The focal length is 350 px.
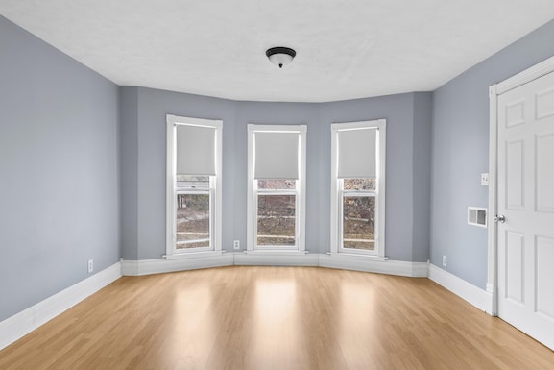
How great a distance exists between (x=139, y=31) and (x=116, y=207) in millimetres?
2707

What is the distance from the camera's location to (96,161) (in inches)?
181

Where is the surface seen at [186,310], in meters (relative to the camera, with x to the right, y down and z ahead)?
(-0.95, 1.32, 3.77)

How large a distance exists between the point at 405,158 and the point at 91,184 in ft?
14.2

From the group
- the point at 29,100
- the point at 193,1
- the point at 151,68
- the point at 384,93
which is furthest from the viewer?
the point at 384,93

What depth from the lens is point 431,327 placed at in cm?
333

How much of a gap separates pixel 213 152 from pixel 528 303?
4.48 meters

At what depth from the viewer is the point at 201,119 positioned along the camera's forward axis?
5.60 m

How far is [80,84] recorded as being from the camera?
13.8ft

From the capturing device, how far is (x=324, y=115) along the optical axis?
230 inches

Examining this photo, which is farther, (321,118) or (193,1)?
(321,118)

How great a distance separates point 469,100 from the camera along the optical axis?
163 inches

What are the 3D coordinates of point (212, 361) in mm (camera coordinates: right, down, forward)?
(-480, 1323, 2677)

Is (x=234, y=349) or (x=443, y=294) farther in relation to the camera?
(x=443, y=294)

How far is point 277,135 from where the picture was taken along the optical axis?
593 centimetres

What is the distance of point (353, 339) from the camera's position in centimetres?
305

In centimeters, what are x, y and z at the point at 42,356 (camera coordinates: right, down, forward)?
(-184, 135, 285)

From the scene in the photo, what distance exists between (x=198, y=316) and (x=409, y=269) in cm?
321

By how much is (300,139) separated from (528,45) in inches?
132

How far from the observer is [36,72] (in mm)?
3464

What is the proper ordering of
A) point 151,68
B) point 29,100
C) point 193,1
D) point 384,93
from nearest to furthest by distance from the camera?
1. point 193,1
2. point 29,100
3. point 151,68
4. point 384,93

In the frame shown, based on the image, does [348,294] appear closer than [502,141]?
No

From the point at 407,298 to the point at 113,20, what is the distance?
165 inches
